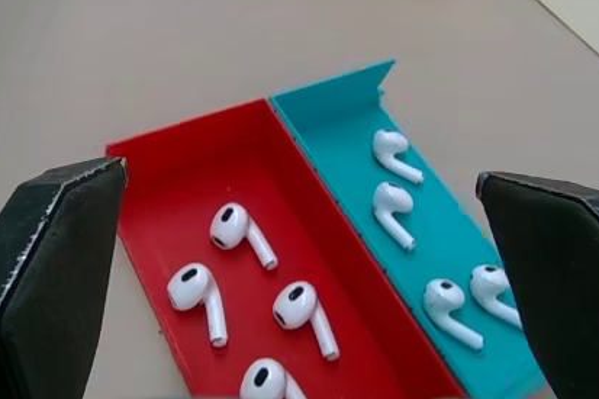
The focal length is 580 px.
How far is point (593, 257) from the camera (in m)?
0.07
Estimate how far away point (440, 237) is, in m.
0.26
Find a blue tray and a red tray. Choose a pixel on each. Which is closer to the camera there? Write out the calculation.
Blue tray: at (335, 115), depth: about 28.9 cm
Red tray: at (238, 155), depth: about 26.1 cm
Depths: 26.1 < 28.9
Closer to the camera: red tray
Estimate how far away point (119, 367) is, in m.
0.20
